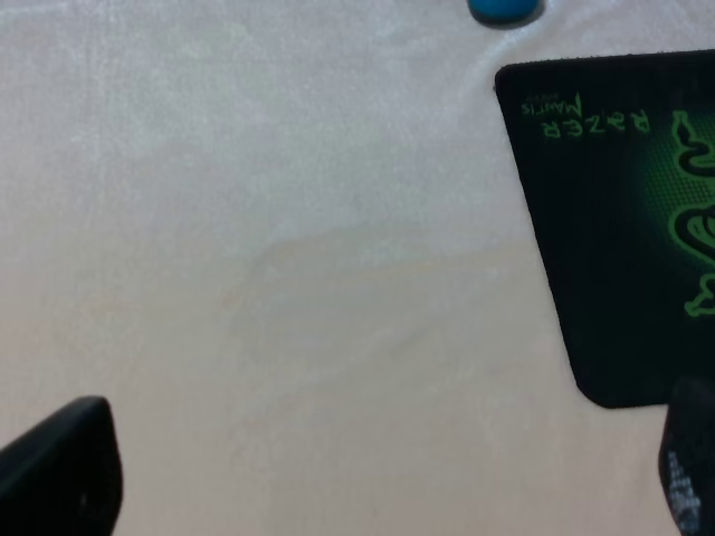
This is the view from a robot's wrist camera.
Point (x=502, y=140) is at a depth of 45.2cm.
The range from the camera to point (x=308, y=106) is 46.4cm.
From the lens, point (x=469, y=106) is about 46.6cm away.
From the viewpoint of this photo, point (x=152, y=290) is 39.2cm away.
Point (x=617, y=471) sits 34.5cm from the camera.
